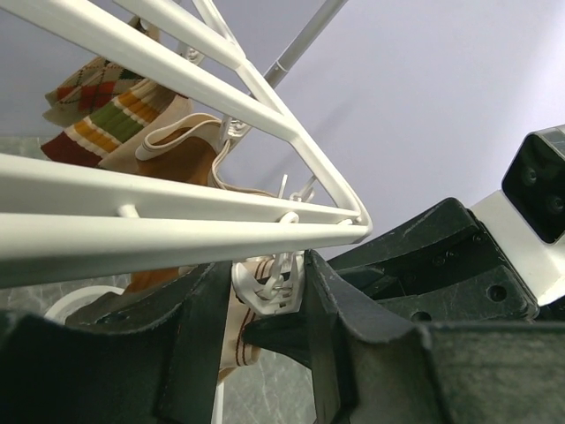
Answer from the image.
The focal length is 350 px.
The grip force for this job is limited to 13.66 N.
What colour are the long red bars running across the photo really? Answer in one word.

White

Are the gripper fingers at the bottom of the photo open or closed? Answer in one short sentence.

The fingers are closed around something.

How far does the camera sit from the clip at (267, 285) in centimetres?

about 15.5 cm

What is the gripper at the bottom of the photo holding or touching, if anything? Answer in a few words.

A small white plastic clip

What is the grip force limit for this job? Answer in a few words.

13.66 N

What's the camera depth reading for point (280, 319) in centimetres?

about 15.2 cm

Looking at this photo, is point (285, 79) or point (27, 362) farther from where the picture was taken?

point (285, 79)

